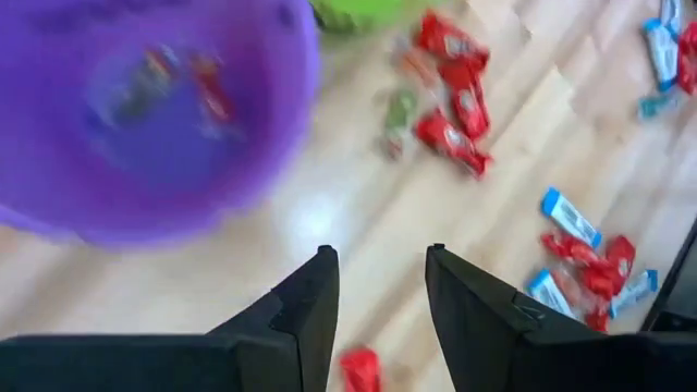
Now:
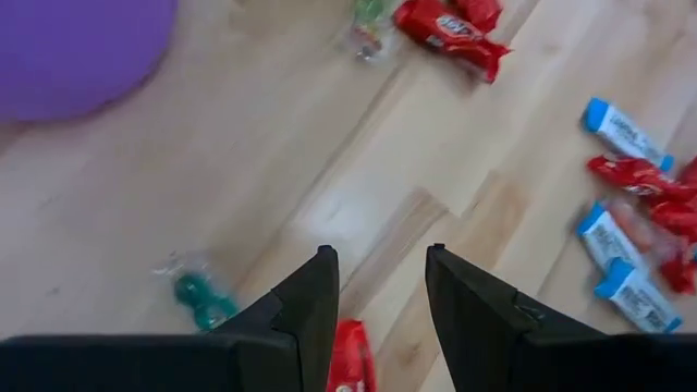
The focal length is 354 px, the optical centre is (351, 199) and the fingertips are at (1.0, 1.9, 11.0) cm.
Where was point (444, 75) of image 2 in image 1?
[445, 172]
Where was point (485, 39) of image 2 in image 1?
[475, 149]
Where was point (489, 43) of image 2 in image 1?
[478, 152]
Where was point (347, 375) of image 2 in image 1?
[365, 391]
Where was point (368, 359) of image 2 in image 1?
[378, 379]
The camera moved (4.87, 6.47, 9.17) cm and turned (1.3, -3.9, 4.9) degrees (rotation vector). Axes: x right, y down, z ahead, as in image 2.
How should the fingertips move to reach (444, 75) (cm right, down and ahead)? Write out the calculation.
In image 1: (445, 172)
Lens distortion: small
Without the rotation = (445, 172) rotated by (-1.3, 3.9, -4.9) degrees = (469, 170)
Parallax in y = 170 - 75 = 95 px
Pixels from centre = 170 - 199 = -29 px
Depth = (focal length * move down - pixels from centre * move ahead) / parallax = (354 * 6.47 - (-29) * 9.17) / 95 = (2290.38 - (-265.93)) / 95 = 2556.31 / 95 = 26.9 cm
Right of the camera = (x - centre x) * depth / focal length = (444 - 351) * 26.9 / 354 = 7.1 cm
Down from the camera = (y - centre y) * depth / focal length = (75 - 199) * 26.9 / 354 = -9.4 cm
Offset = (right, down, depth) - fingertips = (7.1, -9.4, 26.9) - (1.0, 1.9, 11.0) = (6.1, -11.3, 15.9) cm
Is that point where the fingertips would close? no
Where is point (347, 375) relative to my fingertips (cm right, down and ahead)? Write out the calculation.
In image 1: (365, 391)
Lens distortion: small
Without the rotation = (365, 391) rotated by (-1.3, 3.9, -4.9) degrees = (407, 400)
Parallax in x = 407 - 347 = 60 px
Pixels from centre = 407 - 351 = 56 px
Depth = (focal length * move right - pixels from centre * move ahead) / parallax = (354 * 4.87 - 56 * 9.17) / 60 = (1723.98 - 513.52) / 60 = 1210.46 / 60 = 20.2 cm
Right of the camera = (x - centre x) * depth / focal length = (347 - 351) * 20.2 / 354 = -0.2 cm
Down from the camera = (y - centre y) * depth / focal length = (375 - 199) * 20.2 / 354 = 10.0 cm
Offset = (right, down, depth) - fingertips = (-0.2, 10.0, 20.2) - (1.0, 1.9, 11.0) = (-1.2, 8.1, 9.2) cm
Is that point where the fingertips would close? no
